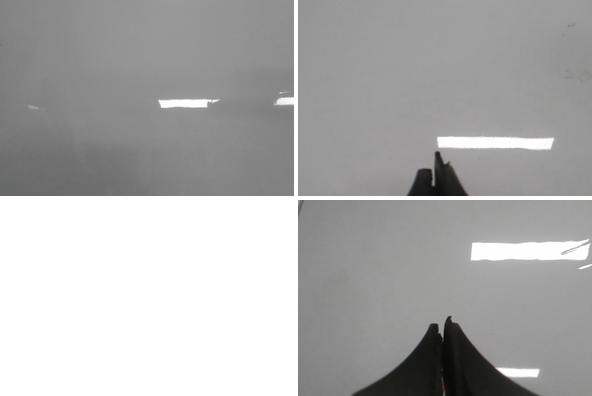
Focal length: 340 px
gripper advance to level with the board seen at (315, 45) (mm): 317
the board seen at (315, 45) side relative to gripper (left/right): left
